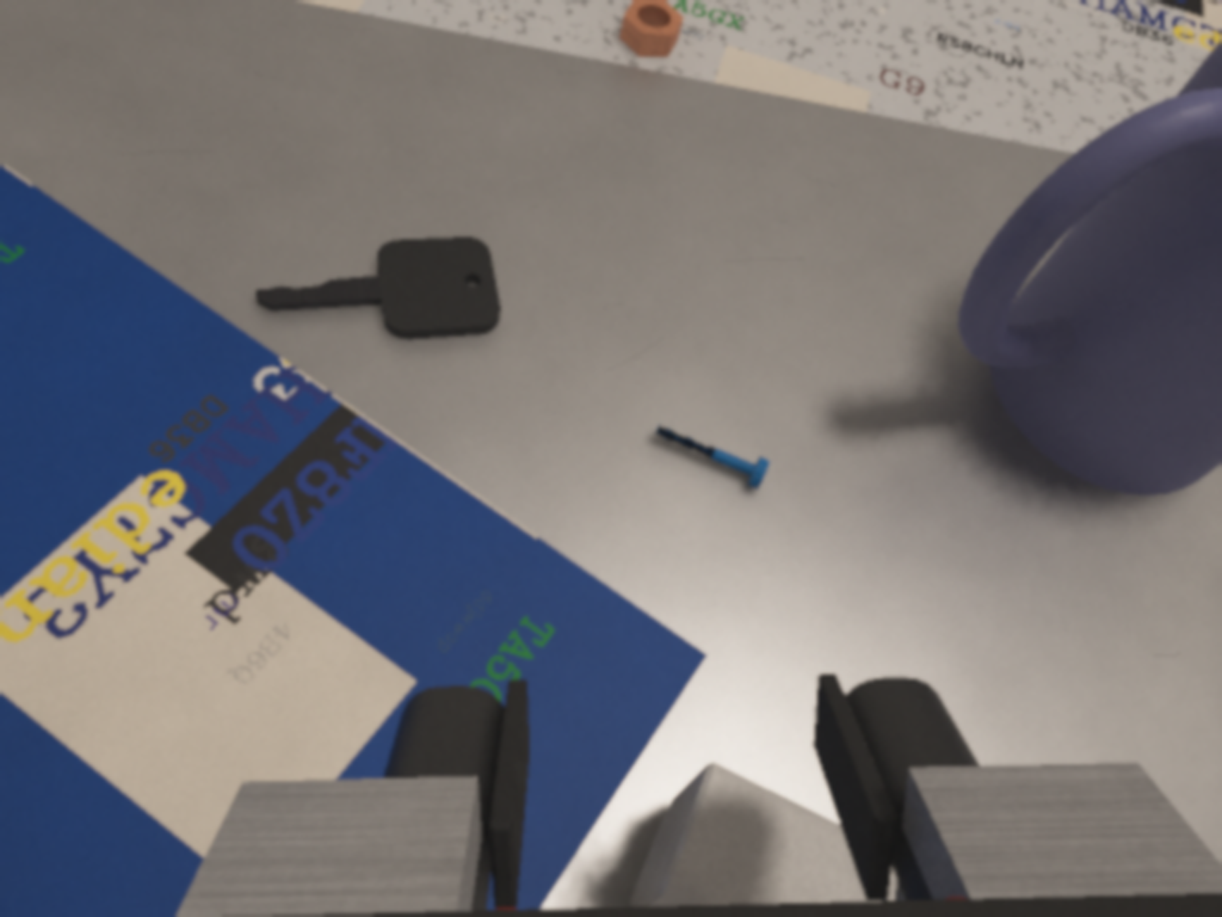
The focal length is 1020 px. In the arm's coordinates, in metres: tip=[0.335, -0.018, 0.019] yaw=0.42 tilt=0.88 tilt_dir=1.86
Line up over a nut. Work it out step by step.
Nut: pixel (650, 27)
Where the gripper would land if lowered straight down: (609, 797)
Offset right in the image ≈ 0.021 m
Offset up in the image ≈ 0.223 m
Image right, in the arm's axes = (cos(yaw), sin(yaw)) = (cos(0.42), sin(0.42)) = (0.913, 0.408)
Image up, in the arm's axes = (-sin(yaw), cos(yaw)) = (-0.408, 0.913)
Move = offset right × image right + offset up × image up = 0.021 × (0.913, 0.408) + 0.223 × (-0.408, 0.913) = (-0.072, 0.212) m
Target = tip + move = (0.335, -0.018) + (-0.072, 0.212) = (0.263, 0.194) m
Length of the move = √((-0.072)² + 0.212²) = 0.224 m
Already lined up (within 0.02 m)? 0.224 ≥ 0.02, so no
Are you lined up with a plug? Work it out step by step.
Plug: pixel (745, 848)
Where the gripper would land if lowered straight down: (609, 797)
Offset right in the image ≈ 0.019 m
Offset up in the image ≈ -0.011 m
Image right, in the arm's axes = (cos(yaw), sin(yaw)) = (cos(0.42), sin(0.42)) = (0.913, 0.408)
Image up, in the arm's axes = (-sin(yaw), cos(yaw)) = (-0.408, 0.913)
Move = offset right × image right + offset up × image up = 0.019 × (0.913, 0.408) + (-0.011) × (-0.408, 0.913) = (0.022, -0.002) m
Target = tip + move = (0.335, -0.018) + (0.022, -0.002) = (0.357, -0.020) m
Length of the move = √(0.022² + (-0.002)²) = 0.022 m
Lined up (within 0.02 m)? 0.022 ≥ 0.02, so no
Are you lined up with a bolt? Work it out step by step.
Bolt: pixel (719, 457)
Where the gripper would land if lowered straight down: (609, 797)
Offset right in the image ≈ 0.030 m
Offset up in the image ≈ 0.079 m
Image right, in the arm's axes = (cos(yaw), sin(yaw)) = (cos(0.42), sin(0.42)) = (0.913, 0.408)
Image up, in the arm's axes = (-sin(yaw), cos(yaw)) = (-0.408, 0.913)
Move = offset right × image right + offset up × image up = 0.030 × (0.913, 0.408) + 0.079 × (-0.408, 0.913) = (-0.005, 0.084) m
Target = tip + move = (0.335, -0.018) + (-0.005, 0.084) = (0.330, 0.066) m
Length of the move = √((-0.005)² + 0.084²) = 0.084 m
Lined up (within 0.02 m)? 0.084 ≥ 0.02, so no
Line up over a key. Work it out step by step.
Key: pixel (411, 290)
Where the gripper would land if lowered straight down: (609, 797)
Offset right in the image ≈ -0.042 m
Offset up in the image ≈ 0.121 m
Image right, in the arm's axes = (cos(yaw), sin(yaw)) = (cos(0.42), sin(0.42)) = (0.913, 0.408)
Image up, in the arm's axes = (-sin(yaw), cos(yaw)) = (-0.408, 0.913)
Move = offset right × image right + offset up × image up = -0.042 × (0.913, 0.408) + 0.121 × (-0.408, 0.913) = (-0.088, 0.093) m
Target = tip + move = (0.335, -0.018) + (-0.088, 0.093) = (0.247, 0.075) m
Length of the move = √((-0.088)² + 0.093²) = 0.128 m
Already lined up (within 0.02 m)? 0.128 ≥ 0.02, so no
